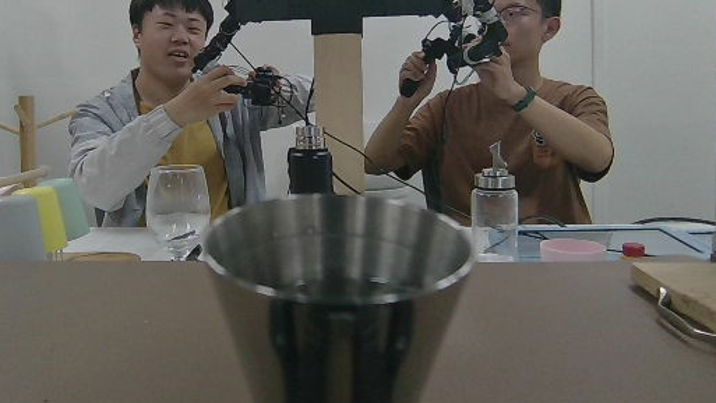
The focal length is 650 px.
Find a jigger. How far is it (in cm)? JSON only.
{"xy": [348, 321], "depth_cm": 15.1}
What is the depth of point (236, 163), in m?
1.602
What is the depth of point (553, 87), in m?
1.673
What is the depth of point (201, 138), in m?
1.558
